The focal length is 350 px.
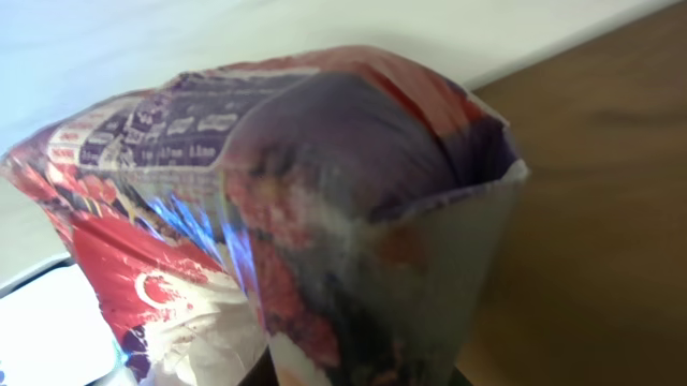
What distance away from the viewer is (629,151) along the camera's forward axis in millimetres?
232

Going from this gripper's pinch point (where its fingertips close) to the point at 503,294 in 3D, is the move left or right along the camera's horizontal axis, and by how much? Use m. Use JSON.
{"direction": "right", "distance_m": 0.103}

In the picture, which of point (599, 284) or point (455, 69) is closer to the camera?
point (599, 284)

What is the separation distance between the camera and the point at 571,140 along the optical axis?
24.7 centimetres

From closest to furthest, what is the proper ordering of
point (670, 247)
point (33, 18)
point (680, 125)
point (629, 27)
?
point (33, 18)
point (670, 247)
point (680, 125)
point (629, 27)

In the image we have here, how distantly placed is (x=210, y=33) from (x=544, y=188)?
23.5cm

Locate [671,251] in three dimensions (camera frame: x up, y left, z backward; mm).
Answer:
(-35, -193, -201)

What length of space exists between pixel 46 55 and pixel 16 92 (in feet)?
0.108

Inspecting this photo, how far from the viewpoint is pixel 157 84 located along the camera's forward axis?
0.212 metres

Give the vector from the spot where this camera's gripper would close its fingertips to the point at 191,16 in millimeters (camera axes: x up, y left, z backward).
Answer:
(129, 79, -90)

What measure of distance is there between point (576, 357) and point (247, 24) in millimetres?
264

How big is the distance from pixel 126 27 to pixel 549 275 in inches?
11.04

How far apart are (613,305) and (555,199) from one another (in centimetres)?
7.0

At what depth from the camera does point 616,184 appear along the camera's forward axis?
0.225 metres

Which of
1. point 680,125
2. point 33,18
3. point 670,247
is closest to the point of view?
point 33,18

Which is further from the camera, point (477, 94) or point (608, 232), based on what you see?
point (477, 94)

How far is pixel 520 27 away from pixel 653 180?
0.444 ft

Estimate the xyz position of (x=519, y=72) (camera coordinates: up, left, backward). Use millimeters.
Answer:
(98, -147, -285)

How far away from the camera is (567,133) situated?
25.1 cm

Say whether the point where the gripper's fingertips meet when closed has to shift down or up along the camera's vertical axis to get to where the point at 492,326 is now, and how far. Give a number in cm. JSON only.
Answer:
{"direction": "down", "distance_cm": 4.8}

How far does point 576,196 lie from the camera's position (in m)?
0.230

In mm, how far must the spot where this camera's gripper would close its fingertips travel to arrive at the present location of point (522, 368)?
162

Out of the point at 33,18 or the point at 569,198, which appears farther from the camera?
the point at 569,198

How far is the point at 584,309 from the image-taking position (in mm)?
202

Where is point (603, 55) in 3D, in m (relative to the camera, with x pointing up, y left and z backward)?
(0.106, -0.205, -0.268)

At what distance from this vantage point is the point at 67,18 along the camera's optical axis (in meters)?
0.170

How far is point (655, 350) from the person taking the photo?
0.605 feet
